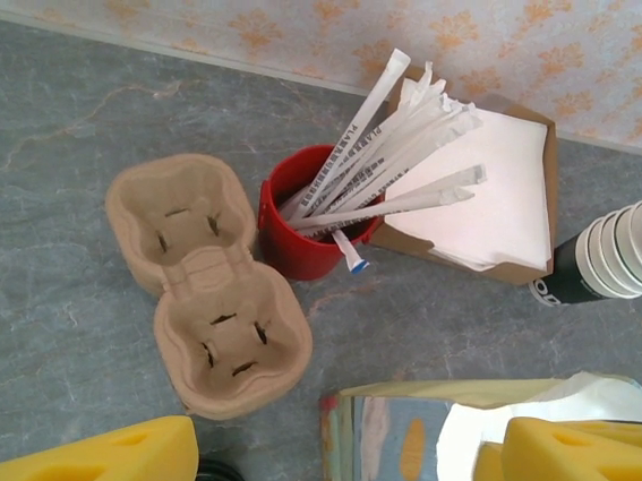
Determine whether the brown pulp cup carrier at x=207, y=300 is positioned to the right of the gripper in the frame.
No

I need the approach-axis distance from the fingertips to the brown pulp cup carrier at x=207, y=300. Give it in cm. Leave out the unit.
23.2

